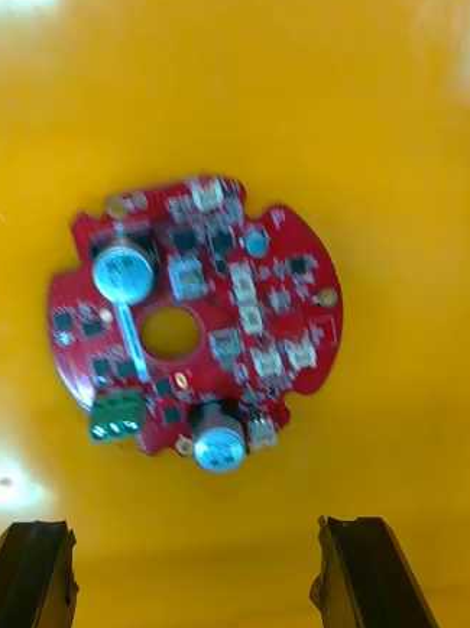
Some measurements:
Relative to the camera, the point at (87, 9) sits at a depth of 0.144m.
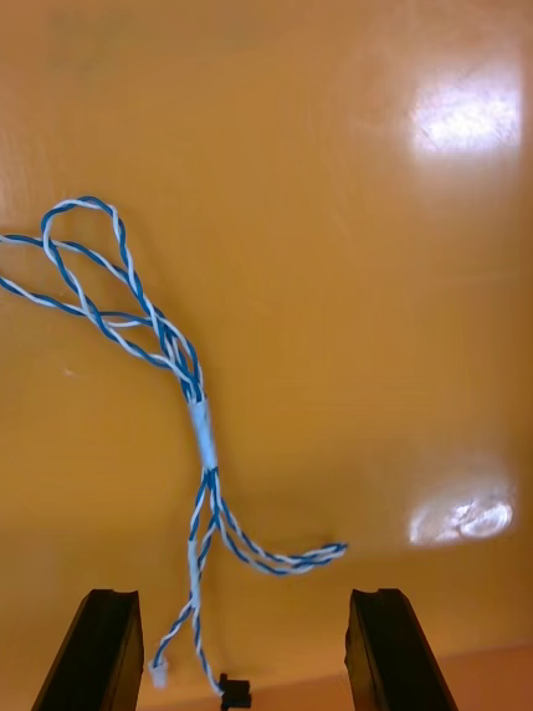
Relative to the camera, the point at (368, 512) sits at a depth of 0.155m.
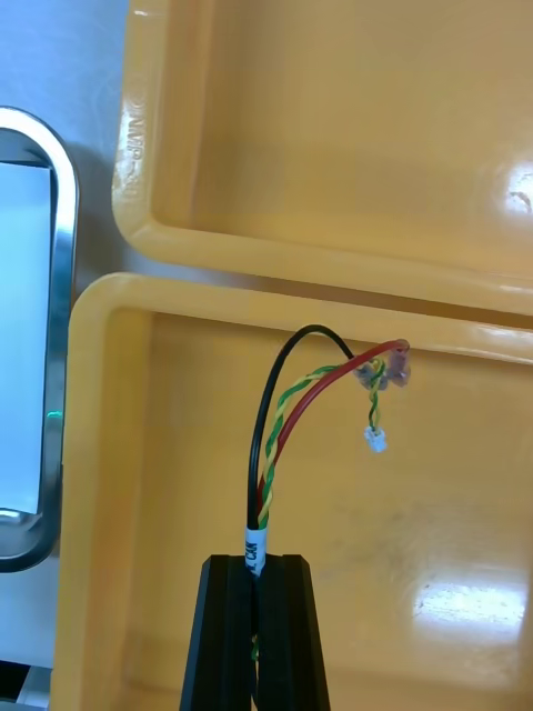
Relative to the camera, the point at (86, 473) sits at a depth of 0.206m.
